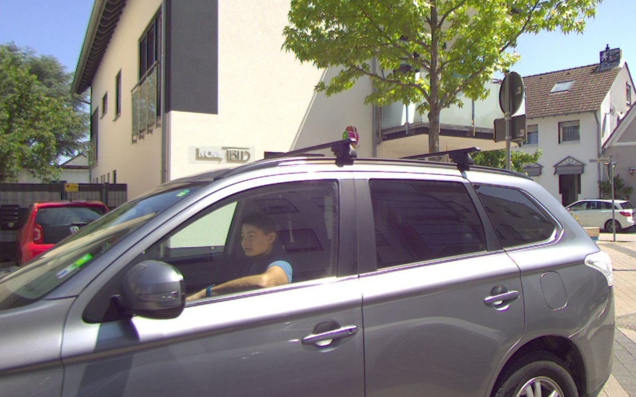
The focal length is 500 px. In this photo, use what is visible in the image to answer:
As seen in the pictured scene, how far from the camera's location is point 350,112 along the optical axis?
11.4 metres

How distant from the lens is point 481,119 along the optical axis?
1119cm

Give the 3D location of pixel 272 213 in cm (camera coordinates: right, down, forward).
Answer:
(-19, 6, 208)

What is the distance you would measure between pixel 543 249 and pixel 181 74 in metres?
8.20

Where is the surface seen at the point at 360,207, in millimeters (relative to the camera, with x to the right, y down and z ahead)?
(221, 44, 2599)

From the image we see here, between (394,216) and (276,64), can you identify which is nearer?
(394,216)

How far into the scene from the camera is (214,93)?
9896mm

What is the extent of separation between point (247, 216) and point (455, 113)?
9466 mm

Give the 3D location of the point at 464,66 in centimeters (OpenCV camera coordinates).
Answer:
(228, -197, 772)

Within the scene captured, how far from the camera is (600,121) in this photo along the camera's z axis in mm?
27545

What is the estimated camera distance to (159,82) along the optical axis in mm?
9593

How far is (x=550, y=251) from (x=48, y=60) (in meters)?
54.8

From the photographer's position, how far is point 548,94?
3022 centimetres

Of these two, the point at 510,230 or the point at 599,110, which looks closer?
the point at 510,230

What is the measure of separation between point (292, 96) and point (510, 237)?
8.28 metres

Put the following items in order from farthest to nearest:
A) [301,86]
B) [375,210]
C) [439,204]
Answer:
1. [301,86]
2. [439,204]
3. [375,210]

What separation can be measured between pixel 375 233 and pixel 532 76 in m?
35.0

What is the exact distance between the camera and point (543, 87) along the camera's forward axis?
103 ft

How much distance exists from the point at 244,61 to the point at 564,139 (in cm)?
2411

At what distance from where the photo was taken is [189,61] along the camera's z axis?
31.8 feet

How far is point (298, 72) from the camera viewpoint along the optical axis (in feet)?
35.4

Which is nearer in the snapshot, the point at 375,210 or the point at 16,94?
the point at 375,210

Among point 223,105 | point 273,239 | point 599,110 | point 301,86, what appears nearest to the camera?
point 273,239
